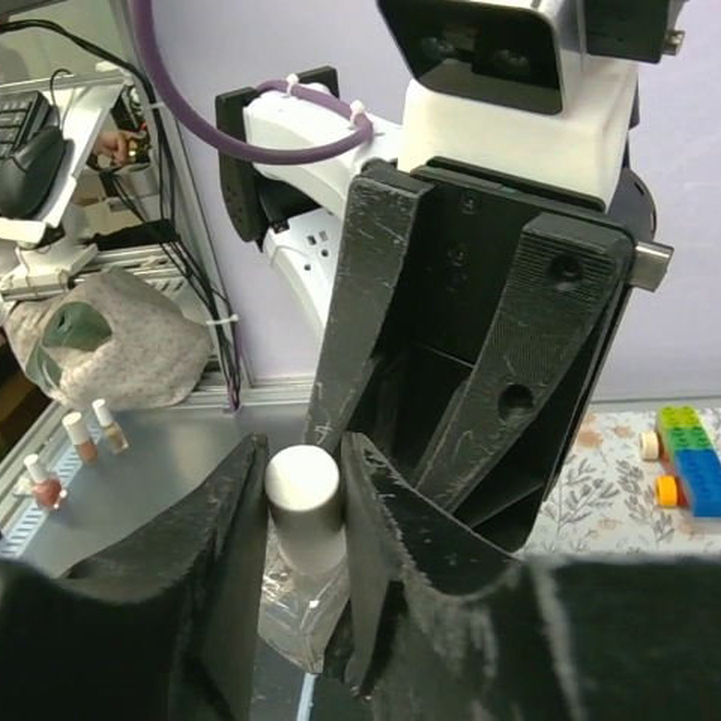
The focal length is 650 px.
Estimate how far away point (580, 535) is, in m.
0.571
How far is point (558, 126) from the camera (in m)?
0.158
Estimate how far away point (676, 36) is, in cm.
13.7
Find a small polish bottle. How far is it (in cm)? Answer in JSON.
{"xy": [74, 421], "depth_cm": 76.5}
